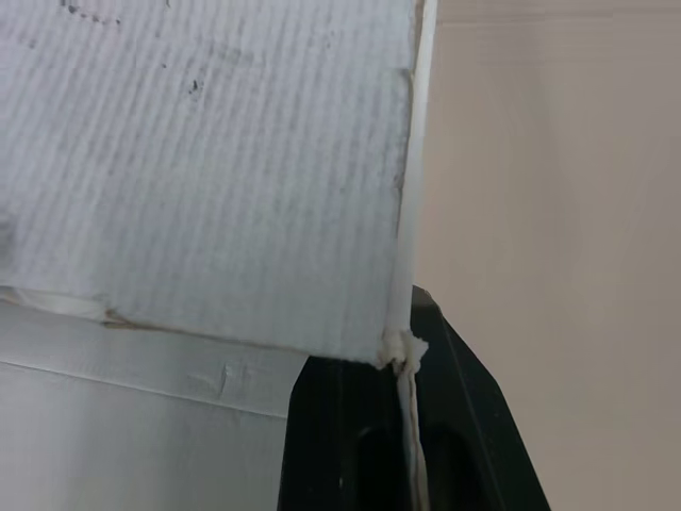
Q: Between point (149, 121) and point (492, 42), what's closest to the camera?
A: Point (149, 121).
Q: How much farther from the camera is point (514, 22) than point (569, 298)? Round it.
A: 6cm.
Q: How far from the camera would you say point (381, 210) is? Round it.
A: 6cm.
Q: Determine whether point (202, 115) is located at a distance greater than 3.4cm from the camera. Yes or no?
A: Yes.
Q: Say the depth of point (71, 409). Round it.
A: 13cm.
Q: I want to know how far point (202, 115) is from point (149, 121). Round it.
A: 1cm.
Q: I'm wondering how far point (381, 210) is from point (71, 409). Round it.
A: 12cm.
